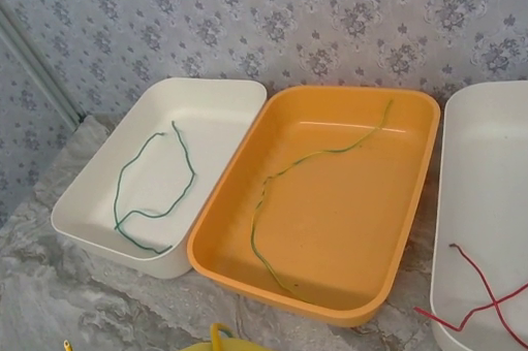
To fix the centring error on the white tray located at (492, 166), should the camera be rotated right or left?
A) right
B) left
A
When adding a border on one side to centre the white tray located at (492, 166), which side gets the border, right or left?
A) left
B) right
B
